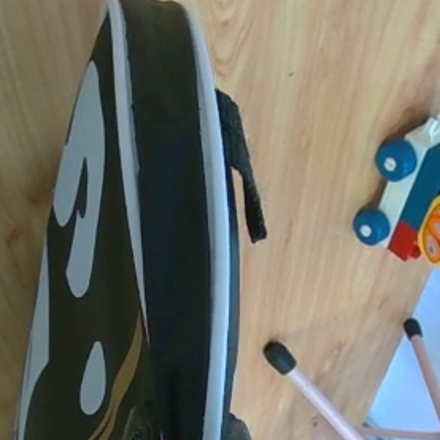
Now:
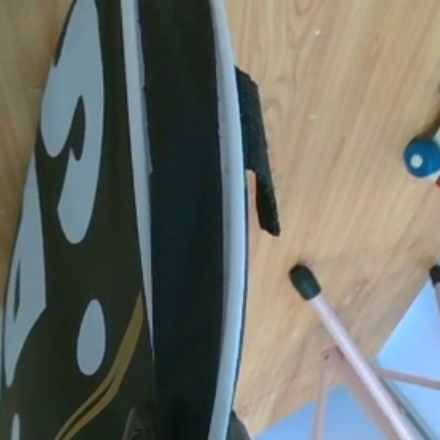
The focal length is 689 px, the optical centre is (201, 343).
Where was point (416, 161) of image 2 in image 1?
[366, 230]
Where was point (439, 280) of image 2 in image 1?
[414, 333]
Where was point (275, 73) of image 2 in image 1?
hidden
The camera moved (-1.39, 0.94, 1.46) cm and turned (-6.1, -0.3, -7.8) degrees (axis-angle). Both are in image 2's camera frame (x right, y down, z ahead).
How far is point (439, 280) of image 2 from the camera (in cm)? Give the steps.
In image 1: (414, 333)
Lens distortion: small
With the camera's turn undone = (414, 333) rotated by (6.1, 0.3, 7.8) degrees = (423, 289)
Disparity in x = 423 - 439 = -16 px
Pixels from centre = 423 - 201 = 222 px
Depth = (focal length * move right - pixels from centre * move ahead) / disparity = (689 * (-1.39) - 222 * 1.46) / (-16) = (-957.71 - 324.12) / (-16) = -1281.83 / (-16) = 80.1 cm
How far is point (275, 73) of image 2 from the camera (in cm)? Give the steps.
In image 1: hidden, so can't triangulate
Depth: about 34.2 cm
